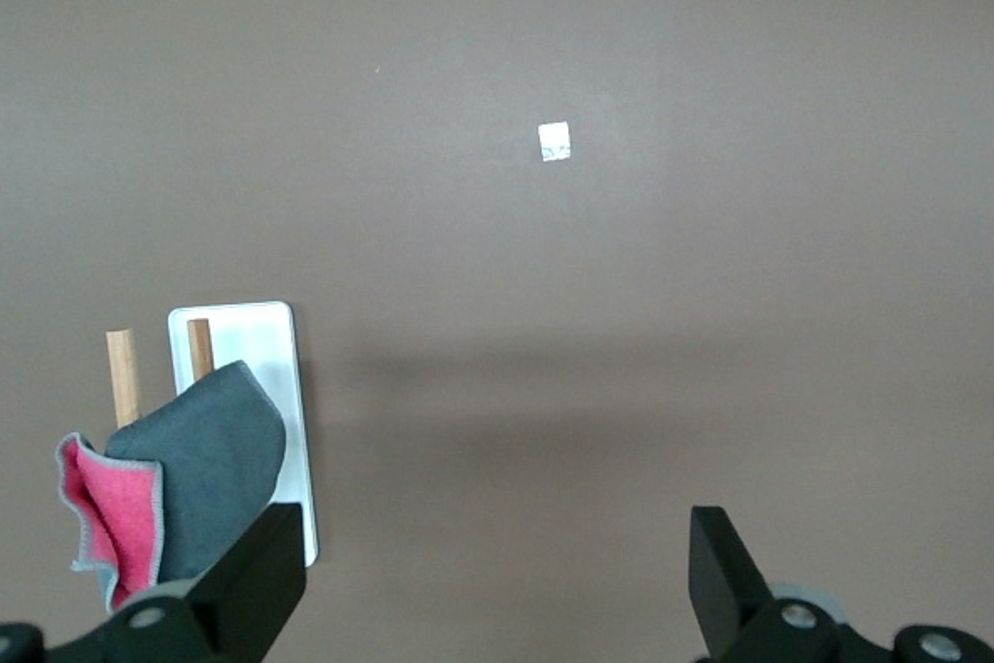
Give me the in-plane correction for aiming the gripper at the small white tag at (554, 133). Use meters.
right by 0.020, up by 0.144

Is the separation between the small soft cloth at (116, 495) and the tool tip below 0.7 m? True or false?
True.

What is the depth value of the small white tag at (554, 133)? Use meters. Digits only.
0.553

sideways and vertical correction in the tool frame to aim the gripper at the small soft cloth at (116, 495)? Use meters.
left by 0.275, down by 0.111

